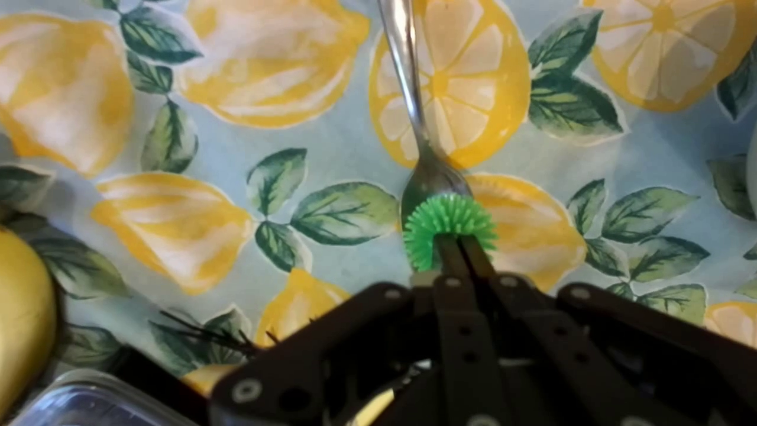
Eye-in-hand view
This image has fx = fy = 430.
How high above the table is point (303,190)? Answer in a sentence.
It's 0 mm up.
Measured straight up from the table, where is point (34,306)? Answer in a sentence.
It's 21 mm up.
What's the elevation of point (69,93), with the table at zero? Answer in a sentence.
Its height is 16 mm.
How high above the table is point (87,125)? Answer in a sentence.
Its height is 17 mm.
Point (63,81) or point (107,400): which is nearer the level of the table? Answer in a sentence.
Point (63,81) is lower.
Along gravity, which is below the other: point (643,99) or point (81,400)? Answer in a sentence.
It's point (643,99).
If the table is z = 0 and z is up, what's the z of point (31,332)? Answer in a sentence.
It's 22 mm up.
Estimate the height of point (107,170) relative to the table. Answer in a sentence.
It's 18 mm up.
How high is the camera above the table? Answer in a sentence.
It's 203 mm up.
